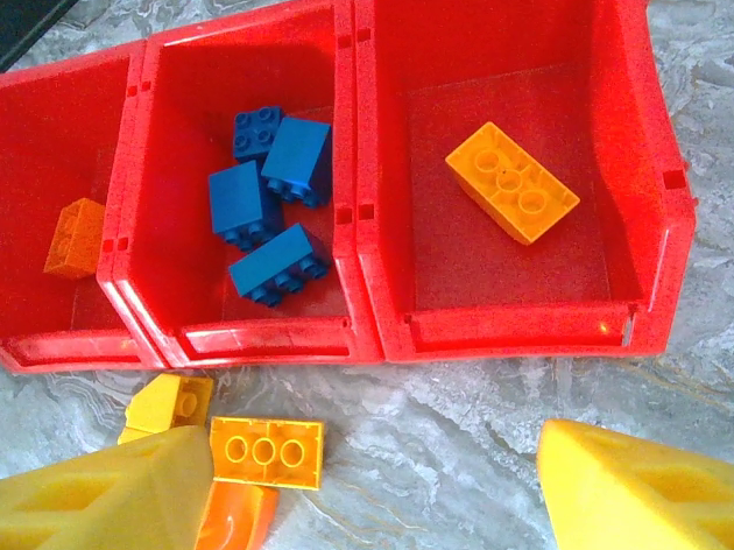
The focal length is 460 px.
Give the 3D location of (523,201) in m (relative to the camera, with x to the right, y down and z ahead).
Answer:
(0.078, -0.037, 0.227)

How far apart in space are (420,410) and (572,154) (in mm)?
161

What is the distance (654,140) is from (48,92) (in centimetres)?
33.1

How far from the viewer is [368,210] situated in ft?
0.62

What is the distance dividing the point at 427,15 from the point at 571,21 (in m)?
0.07

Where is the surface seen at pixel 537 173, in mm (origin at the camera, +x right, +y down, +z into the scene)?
(85, -51, 227)

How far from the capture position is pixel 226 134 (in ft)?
0.97

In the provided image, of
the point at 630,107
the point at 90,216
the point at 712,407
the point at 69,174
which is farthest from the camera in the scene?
the point at 69,174

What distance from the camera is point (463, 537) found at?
218 millimetres

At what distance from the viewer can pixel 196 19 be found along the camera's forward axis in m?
0.36

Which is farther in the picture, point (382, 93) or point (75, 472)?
point (382, 93)

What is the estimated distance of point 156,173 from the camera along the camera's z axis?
0.772ft

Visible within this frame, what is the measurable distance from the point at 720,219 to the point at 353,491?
0.23 m

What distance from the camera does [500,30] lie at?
23.4 centimetres

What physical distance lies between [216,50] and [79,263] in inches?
6.32

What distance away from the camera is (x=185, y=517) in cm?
8.3

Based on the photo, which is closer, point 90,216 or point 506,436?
point 506,436

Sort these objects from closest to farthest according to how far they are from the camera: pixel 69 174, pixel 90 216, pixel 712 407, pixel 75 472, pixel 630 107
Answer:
pixel 75 472 → pixel 630 107 → pixel 712 407 → pixel 90 216 → pixel 69 174

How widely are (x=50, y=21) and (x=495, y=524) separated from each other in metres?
0.53

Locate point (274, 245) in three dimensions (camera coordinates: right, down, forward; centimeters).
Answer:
(-5.0, -1.6, 24.7)

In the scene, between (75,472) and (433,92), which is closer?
(75,472)

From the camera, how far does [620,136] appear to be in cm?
19.1

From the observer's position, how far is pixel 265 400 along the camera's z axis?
264 mm
